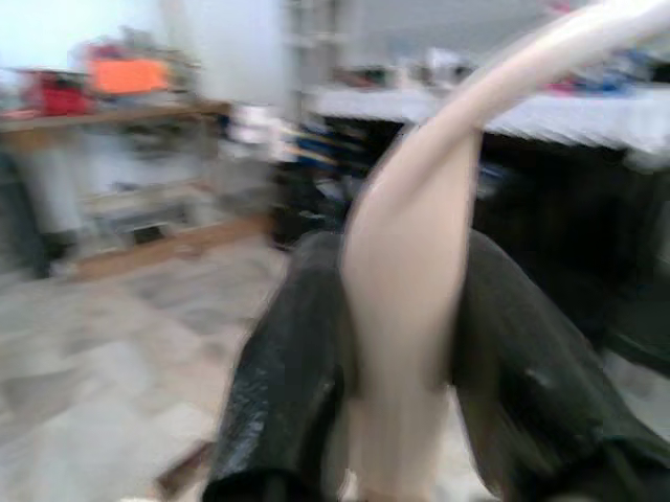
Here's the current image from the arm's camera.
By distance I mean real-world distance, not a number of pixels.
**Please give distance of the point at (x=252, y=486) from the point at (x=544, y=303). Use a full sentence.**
As the crow flies, the point at (x=252, y=486) to the point at (x=544, y=303) is 54 millimetres.

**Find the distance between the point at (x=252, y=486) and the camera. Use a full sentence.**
The distance between the lens and the point at (x=252, y=486) is 66 millimetres.

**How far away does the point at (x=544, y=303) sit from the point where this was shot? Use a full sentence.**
The point at (x=544, y=303) lies at roughly 64 millimetres from the camera.

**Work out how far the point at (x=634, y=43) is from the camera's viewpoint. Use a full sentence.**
The point at (x=634, y=43) appears at a camera distance of 67 millimetres.

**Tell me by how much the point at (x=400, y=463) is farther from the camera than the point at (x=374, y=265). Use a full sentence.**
The distance from the camera to the point at (x=400, y=463) minus the distance to the point at (x=374, y=265) comes out to 21 millimetres.

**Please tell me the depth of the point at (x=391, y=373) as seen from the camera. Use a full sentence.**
Judging by eye, the point at (x=391, y=373) is 75 millimetres from the camera.

